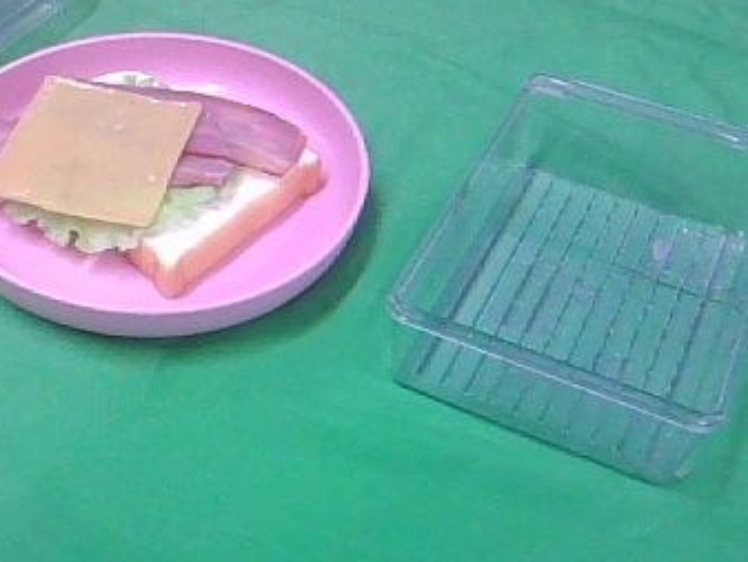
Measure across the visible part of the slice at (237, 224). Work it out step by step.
Actual size ≈ 2.4 cm
Edges: (217, 198), (249, 240)
Apparent size = √((249 − 217)² + (240 − 198)²) = 53 px
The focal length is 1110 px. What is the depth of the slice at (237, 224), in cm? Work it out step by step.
Distance = focal length × actual size / apparent size = 1110 × 2.4 / 53 = 50.3 cm
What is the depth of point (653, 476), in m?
0.44
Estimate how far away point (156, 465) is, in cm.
43.6
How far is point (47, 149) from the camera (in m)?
0.51
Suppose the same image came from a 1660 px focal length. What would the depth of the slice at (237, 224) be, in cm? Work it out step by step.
Distance = focal length × actual size / apparent size = 1660 × 2.4 / 53 = 75.2 cm
